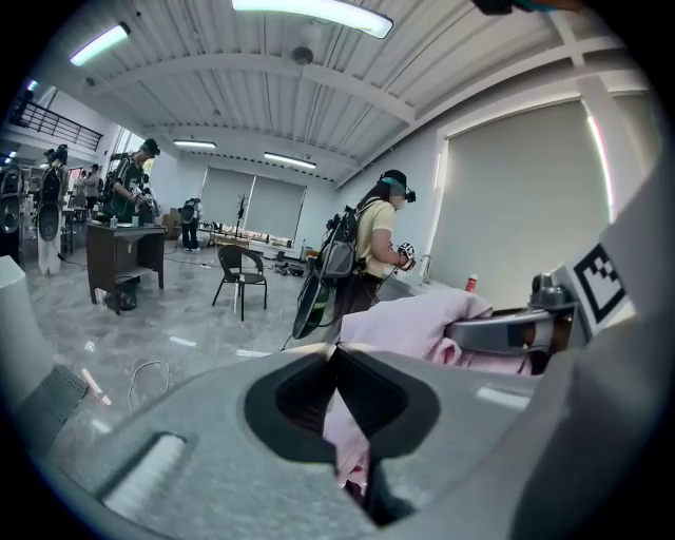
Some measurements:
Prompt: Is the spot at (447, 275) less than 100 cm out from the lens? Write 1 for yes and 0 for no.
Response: 0

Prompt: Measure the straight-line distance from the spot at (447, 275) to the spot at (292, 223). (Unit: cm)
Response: approx. 382.6 cm

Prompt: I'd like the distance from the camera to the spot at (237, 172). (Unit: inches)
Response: approx. 135.8 in

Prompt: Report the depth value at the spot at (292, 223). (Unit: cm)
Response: approx. 417.0 cm

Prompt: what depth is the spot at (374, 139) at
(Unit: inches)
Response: approx. 93.0 in

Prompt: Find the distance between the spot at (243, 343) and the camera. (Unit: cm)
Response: approx. 109.8 cm

